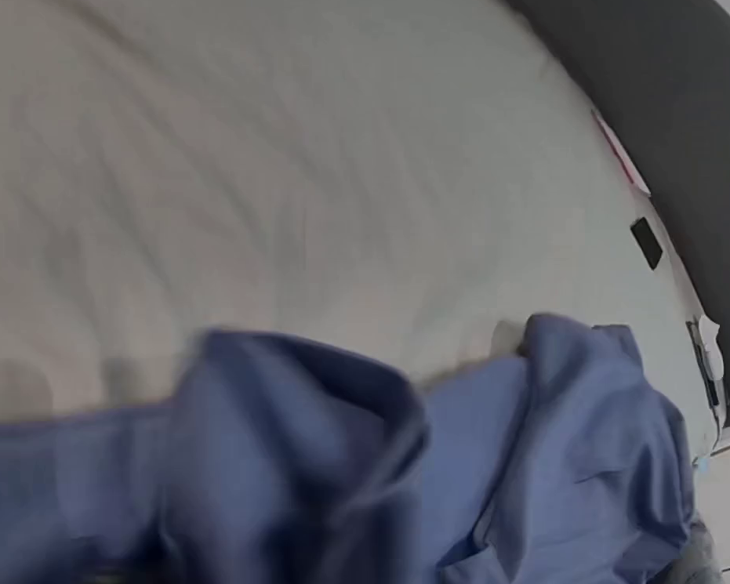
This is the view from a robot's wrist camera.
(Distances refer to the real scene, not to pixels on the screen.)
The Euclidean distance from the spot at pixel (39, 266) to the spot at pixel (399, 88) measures 0.26 metres.
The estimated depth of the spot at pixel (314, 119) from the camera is 0.21 metres.
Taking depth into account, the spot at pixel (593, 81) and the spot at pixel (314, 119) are 1.20 metres apart.
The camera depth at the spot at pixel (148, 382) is 0.11 metres.
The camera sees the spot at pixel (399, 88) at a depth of 0.30 metres.
